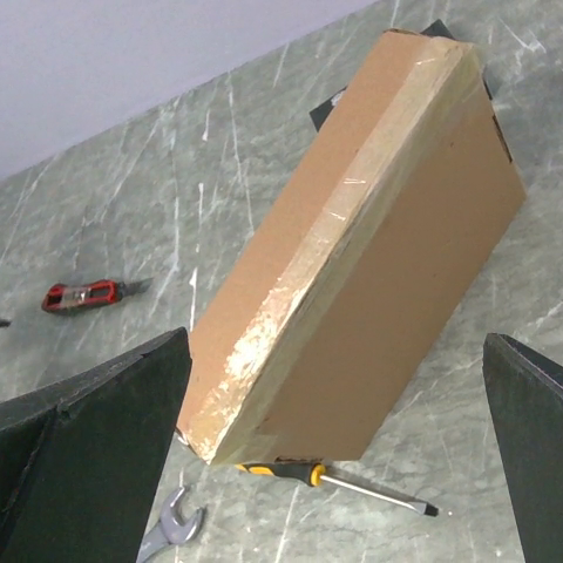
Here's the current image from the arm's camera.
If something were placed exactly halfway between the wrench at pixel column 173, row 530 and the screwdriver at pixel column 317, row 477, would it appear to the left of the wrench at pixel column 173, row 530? no
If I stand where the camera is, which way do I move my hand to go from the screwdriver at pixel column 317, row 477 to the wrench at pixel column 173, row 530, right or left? left
